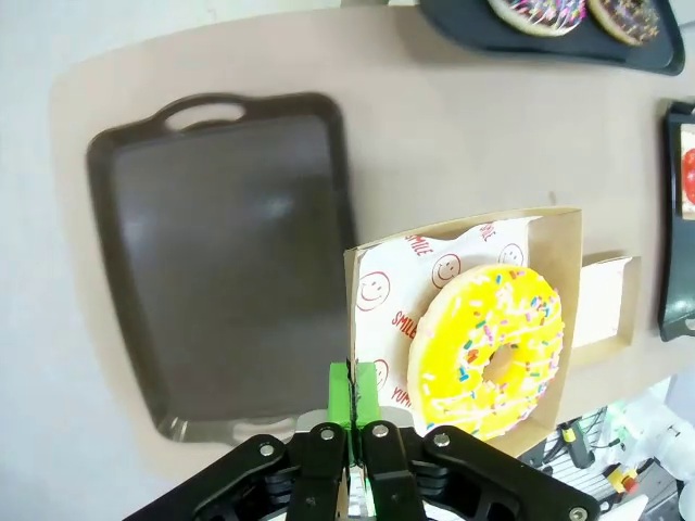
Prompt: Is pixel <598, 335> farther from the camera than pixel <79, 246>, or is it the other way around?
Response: Pixel <598, 335>.

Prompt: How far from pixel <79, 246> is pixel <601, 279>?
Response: 684 mm.

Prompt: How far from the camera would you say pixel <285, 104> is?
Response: 377 mm.

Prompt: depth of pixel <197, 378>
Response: 449 mm.

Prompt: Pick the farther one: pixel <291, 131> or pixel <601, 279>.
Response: Pixel <601, 279>.

